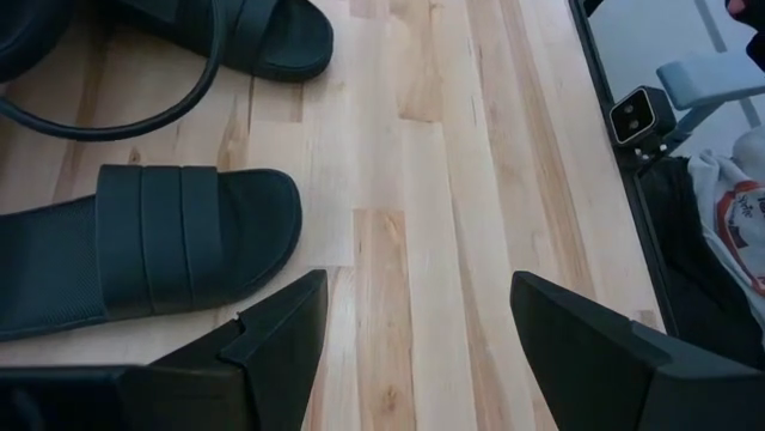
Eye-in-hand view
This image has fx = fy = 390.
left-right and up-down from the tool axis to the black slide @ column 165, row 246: left by 0.142 m; down by 0.038 m
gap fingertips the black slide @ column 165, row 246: 0.186 m
